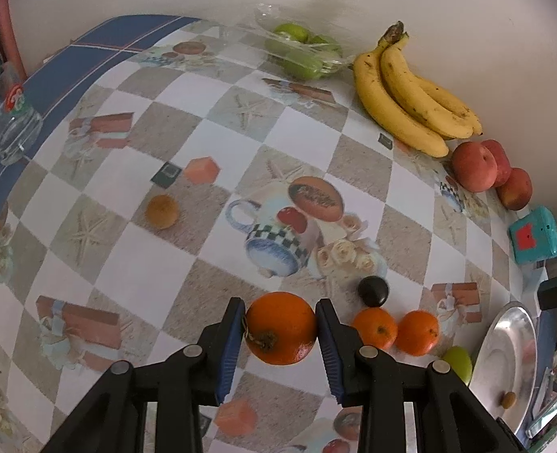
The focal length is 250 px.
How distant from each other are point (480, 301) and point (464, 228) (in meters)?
0.095

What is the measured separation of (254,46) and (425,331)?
1.267 ft

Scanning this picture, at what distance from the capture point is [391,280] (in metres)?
0.205

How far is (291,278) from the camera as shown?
189mm

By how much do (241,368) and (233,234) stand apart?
102 millimetres

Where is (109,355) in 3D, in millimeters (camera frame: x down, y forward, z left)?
(95, 135, 127)

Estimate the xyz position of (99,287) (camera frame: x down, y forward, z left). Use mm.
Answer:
(46, 152, 140)

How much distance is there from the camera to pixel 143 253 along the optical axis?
17.1cm

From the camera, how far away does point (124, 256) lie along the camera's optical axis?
16.7cm

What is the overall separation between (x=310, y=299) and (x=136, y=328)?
0.136 meters

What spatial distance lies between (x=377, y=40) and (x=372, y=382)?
0.431 meters

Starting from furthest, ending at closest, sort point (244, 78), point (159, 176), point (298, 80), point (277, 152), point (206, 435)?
point (298, 80) → point (244, 78) → point (277, 152) → point (159, 176) → point (206, 435)

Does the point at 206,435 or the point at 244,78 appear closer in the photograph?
the point at 206,435

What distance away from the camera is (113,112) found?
21.0 centimetres

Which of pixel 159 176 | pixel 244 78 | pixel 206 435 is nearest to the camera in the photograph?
pixel 206 435

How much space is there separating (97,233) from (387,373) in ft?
0.716

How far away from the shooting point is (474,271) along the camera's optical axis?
0.762 feet

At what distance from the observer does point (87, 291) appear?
148mm

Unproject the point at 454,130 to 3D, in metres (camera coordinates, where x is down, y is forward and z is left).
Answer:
(-0.127, 0.243, -0.225)

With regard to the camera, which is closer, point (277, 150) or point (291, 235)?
point (291, 235)

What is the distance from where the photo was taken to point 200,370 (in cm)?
7.0

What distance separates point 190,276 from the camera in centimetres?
17.4

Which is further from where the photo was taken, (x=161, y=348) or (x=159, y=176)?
(x=159, y=176)
